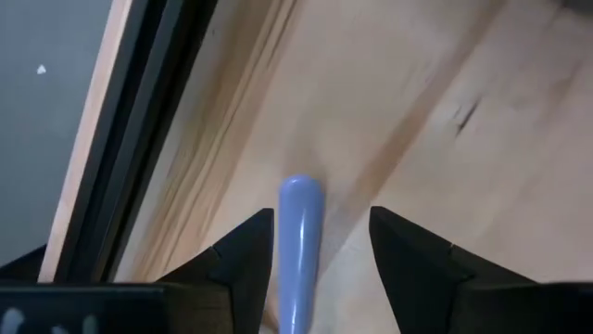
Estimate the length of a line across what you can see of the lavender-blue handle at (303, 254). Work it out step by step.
Real size ≈ 1.6 cm
Edges: (280, 254), (318, 254)
Size in pixels = 318 - 280 = 38 px
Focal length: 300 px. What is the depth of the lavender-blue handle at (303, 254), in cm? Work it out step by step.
Distance = focal length * real size / size in pixels = 300 * 1.6 / 38 = 12.6 cm
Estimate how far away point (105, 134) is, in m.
0.11
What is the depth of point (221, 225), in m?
0.13
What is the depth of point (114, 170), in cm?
11.6
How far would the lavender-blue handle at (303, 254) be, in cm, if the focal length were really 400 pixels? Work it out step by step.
Distance = focal length * real size / size in pixels = 400 * 1.6 / 38 = 16.8 cm
